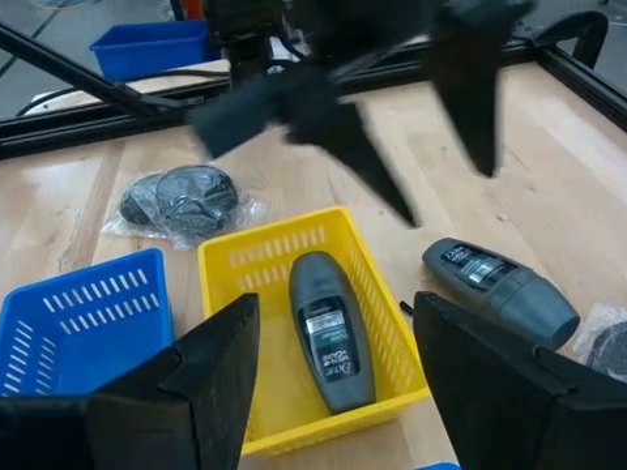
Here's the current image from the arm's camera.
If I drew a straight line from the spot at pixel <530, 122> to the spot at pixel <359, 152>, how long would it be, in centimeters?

approx. 36 cm

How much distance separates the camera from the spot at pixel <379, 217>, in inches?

approx. 15 in

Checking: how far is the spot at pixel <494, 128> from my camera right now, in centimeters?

approx. 20 cm

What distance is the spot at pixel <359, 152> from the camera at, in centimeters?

approx. 19 cm

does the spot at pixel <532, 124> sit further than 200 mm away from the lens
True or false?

true

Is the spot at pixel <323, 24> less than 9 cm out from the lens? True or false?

false

